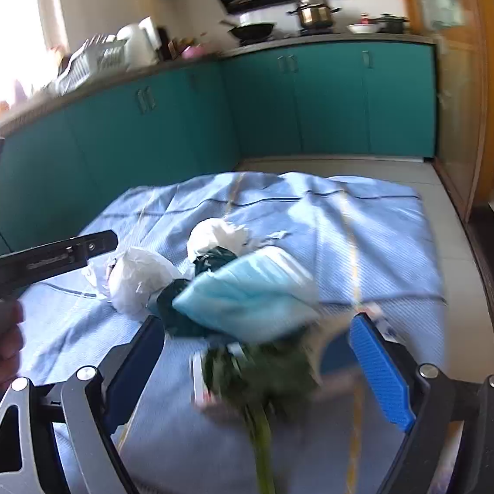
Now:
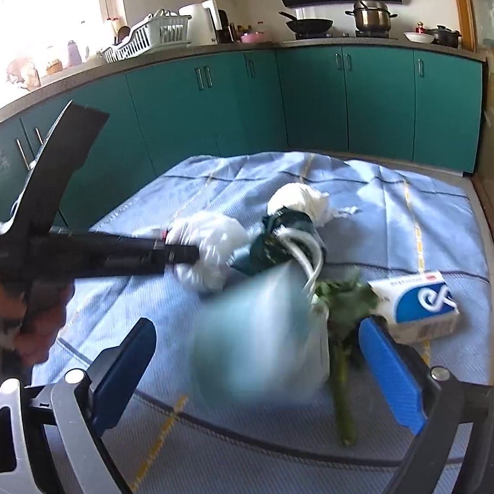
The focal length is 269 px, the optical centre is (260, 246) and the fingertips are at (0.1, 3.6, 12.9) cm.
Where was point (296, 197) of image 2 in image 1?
[207, 237]
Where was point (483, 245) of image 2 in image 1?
[436, 253]
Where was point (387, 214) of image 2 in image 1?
[319, 235]
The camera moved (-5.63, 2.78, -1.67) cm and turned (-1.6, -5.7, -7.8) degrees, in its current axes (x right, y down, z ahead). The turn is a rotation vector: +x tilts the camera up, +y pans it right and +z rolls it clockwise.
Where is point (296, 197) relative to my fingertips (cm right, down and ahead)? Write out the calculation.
Same point in image 1: (207, 237)
Lens distortion: small
Corrected for the turn = (207, 237) rotated by (1.6, 5.7, 7.8) degrees = (236, 224)
Disparity in x = 236 − 296 = -60 px
Pixels from centre = 236 − 260 = -24 px
Depth = (focal length × move right − pixels from centre × move ahead) / disparity = (269 × (-5.63) − (-24) × (-1.67)) / (-60) = (-1514.47 − 40.08) / (-60) = -1554.55 / (-60) = 25.9 cm
Right of the camera = (x − centre x) × depth / focal length = (296 − 260) × 25.9 / 269 = 3.5 cm
Down from the camera = (y − centre y) × depth / focal length = (197 − 246) × 25.9 / 269 = -4.7 cm
Offset = (right, down, depth) − fingertips = (3.5, -4.7, 25.9) − (0.1, 3.6, 12.9) = (3.4, -8.3, 13.0) cm
Between the fingers? no
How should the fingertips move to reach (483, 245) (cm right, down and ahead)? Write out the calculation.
Same point in image 1: (436, 253)
Lens distortion: too large to triangulate
Depth ≈ 22.4 cm
Right of the camera ≈ 25.0 cm
Down from the camera ≈ 0.0 cm
Offset = (right, down, depth) − fingertips = (25.0, 0.0, 22.4) − (0.1, 3.6, 12.9) = (24.9, -3.6, 9.5) cm
Between the fingers? no
